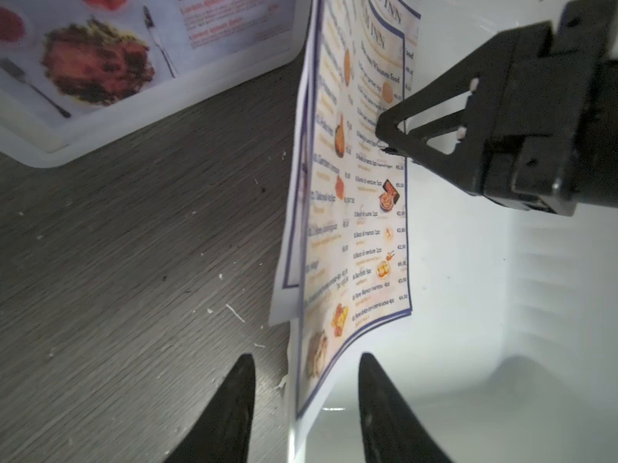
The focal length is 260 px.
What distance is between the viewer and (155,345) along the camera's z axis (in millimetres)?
153

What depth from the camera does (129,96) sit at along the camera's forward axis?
0.126 m

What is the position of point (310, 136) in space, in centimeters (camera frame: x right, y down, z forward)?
(0.0, -3.2, 9.2)

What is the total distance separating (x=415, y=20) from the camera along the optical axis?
0.203 m

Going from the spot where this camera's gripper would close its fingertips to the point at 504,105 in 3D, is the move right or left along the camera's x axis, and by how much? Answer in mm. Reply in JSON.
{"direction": "right", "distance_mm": 83}

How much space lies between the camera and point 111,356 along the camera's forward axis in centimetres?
14.6

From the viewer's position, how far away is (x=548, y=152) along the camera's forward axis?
0.312ft

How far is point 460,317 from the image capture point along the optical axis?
0.734 ft

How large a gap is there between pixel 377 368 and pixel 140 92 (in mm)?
158

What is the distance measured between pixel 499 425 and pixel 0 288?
334 millimetres

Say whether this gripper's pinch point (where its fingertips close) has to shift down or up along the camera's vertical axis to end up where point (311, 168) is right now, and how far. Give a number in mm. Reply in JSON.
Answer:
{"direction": "up", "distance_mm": 69}

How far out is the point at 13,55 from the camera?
87mm

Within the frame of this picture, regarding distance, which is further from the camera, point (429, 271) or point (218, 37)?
point (429, 271)

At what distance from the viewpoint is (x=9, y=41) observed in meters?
0.084

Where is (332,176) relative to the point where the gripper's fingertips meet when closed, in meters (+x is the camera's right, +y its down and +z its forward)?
(0.013, -0.070, 0.018)

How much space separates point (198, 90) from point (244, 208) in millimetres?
70

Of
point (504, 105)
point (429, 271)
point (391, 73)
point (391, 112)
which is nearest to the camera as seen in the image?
point (504, 105)

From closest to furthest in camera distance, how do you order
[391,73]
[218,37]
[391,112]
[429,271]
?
[218,37] → [391,112] → [391,73] → [429,271]

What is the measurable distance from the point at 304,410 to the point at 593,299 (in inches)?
9.46

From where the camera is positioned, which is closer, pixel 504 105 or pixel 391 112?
pixel 504 105

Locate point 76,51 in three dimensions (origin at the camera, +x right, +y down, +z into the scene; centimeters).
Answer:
(-9.2, -6.7, 9.7)

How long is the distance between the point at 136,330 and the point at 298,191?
13.2cm

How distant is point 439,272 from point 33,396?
0.883 ft

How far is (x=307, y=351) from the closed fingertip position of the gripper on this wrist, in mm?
6

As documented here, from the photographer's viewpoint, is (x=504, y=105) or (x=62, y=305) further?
(x=62, y=305)

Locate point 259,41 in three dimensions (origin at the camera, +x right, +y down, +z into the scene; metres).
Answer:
(-0.029, -0.103, 0.146)

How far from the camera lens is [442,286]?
21.8cm
